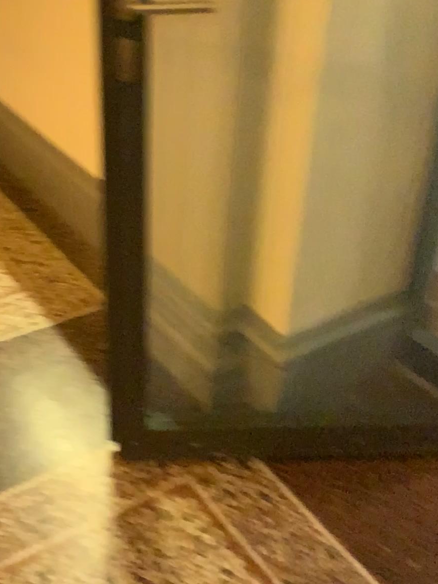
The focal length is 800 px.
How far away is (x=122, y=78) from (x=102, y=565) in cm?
96

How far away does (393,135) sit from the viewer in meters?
1.84

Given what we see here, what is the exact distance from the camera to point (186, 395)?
6.41 ft

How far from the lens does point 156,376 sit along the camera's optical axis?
1.98 metres

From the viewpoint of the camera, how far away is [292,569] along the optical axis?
5.42 ft

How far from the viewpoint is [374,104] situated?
175 cm

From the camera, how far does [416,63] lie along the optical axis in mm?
1769

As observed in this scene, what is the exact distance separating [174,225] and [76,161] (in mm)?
749

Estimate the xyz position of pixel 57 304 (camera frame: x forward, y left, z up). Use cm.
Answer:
(237, 48, -4)

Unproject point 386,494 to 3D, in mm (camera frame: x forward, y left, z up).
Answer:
(1836, -375, -453)

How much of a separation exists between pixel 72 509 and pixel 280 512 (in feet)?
1.49

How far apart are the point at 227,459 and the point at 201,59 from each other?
0.92 meters

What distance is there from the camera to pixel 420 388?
2070 millimetres

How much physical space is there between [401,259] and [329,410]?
46 centimetres

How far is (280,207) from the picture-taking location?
1794mm

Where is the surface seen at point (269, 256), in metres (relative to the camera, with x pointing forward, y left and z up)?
(1.88, -0.12, 0.08)

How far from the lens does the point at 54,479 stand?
1.80m
